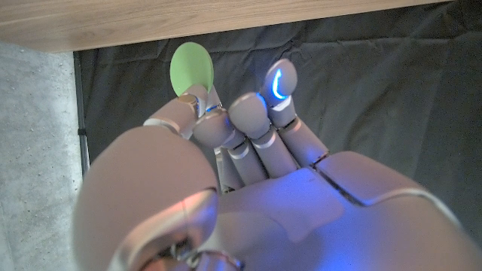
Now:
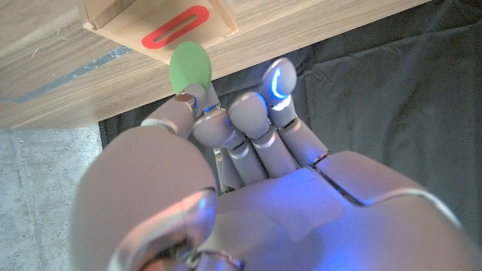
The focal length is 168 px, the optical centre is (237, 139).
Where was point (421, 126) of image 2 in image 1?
[382, 125]
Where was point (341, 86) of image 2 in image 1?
[323, 71]
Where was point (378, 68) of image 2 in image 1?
[360, 62]
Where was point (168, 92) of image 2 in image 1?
[152, 36]
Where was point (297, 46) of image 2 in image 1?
[291, 17]
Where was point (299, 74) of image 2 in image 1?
[287, 50]
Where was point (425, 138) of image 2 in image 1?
[383, 136]
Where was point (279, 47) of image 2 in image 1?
[273, 14]
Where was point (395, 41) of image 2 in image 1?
[381, 38]
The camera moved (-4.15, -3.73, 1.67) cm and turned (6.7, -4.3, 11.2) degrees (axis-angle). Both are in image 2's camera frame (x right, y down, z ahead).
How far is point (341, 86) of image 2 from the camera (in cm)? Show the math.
Match in image 1: (323, 71)
Lens distortion: small, but non-square pixels can throw off triangulation
Depth ≈ 47.1 cm
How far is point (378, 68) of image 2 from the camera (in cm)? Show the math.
Match in image 1: (360, 62)
Lens distortion: small, but non-square pixels can throw off triangulation
Depth ≈ 45.2 cm
